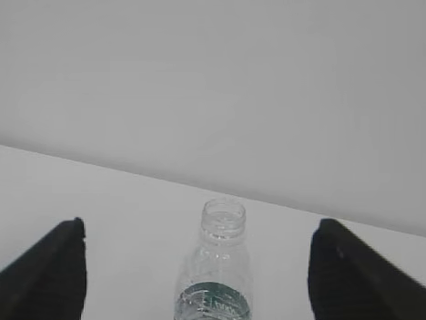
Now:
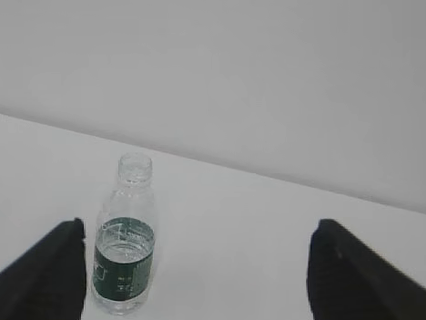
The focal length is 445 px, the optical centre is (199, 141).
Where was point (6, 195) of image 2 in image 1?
hidden
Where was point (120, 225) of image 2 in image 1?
[204, 292]
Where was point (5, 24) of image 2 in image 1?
[81, 69]
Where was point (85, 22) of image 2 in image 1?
[161, 61]
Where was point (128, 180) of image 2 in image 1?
[215, 234]
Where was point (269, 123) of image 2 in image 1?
[379, 164]
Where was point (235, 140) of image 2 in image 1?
[335, 187]
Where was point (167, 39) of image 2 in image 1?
[252, 72]
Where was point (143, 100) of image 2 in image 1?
[225, 143]
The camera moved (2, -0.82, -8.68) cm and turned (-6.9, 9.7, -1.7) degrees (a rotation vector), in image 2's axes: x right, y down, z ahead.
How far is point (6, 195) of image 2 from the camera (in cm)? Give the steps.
Match in image 1: hidden, so can't triangulate
Estimated depth: about 57.6 cm
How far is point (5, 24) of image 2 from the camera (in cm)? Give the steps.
Match in image 1: (81, 69)
Lens distortion: small
Without the rotation = (81, 69) rotated by (6.9, -9.7, 1.7) degrees = (-6, 1)
Parallax in y = 1 - 24 = -23 px
Pixels from centre = 1 - 141 = -140 px
Depth = (focal length * move down - pixels from centre * move ahead) / parallax = (445 * (-0.82) - (-140) * (-8.68)) / (-23) = (-364.9 - 1215.2) / (-23) = -1580.1 / (-23) = 68.7 cm
